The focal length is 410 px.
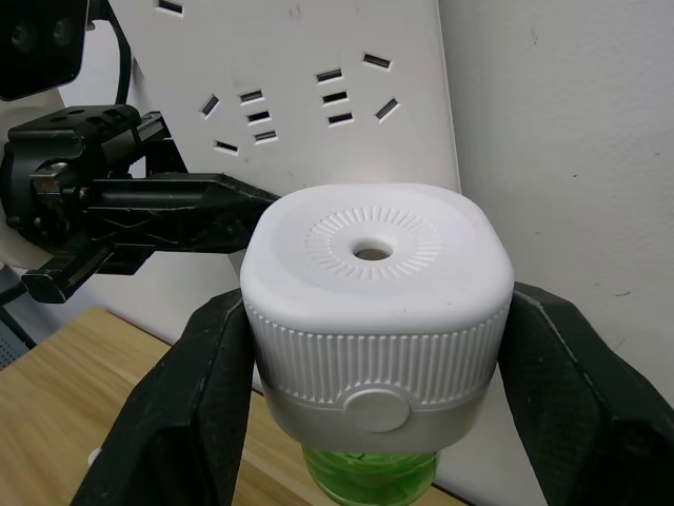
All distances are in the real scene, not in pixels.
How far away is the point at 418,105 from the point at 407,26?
0.02 meters

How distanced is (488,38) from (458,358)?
0.13 meters

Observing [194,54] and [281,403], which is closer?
[281,403]

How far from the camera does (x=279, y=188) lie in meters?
0.13

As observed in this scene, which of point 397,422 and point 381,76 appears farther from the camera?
point 381,76

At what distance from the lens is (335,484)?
0.11 meters

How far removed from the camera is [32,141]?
0.443 feet

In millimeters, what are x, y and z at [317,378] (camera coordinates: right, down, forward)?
(-4, 24, 77)

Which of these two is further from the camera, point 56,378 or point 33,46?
point 56,378

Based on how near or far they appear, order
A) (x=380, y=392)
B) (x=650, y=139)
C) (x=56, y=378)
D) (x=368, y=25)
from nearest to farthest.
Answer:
(x=380, y=392)
(x=368, y=25)
(x=650, y=139)
(x=56, y=378)

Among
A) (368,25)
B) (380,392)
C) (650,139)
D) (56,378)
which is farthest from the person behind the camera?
(56,378)

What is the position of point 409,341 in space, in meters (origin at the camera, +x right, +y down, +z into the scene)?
(0.012, 0.016, 0.072)

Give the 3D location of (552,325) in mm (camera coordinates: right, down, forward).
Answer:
(39, 13, 73)

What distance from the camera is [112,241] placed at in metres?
0.15

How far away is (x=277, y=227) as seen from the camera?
0.318ft

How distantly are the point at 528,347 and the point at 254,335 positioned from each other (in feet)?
0.18

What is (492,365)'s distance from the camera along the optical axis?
0.274 feet

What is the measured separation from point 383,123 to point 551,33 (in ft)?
0.27

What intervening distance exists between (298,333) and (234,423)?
0.82 inches

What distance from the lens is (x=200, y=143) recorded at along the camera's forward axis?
5.19 inches

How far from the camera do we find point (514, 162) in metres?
0.18

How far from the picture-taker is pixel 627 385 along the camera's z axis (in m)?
0.06

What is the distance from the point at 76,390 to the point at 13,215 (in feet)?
1.17
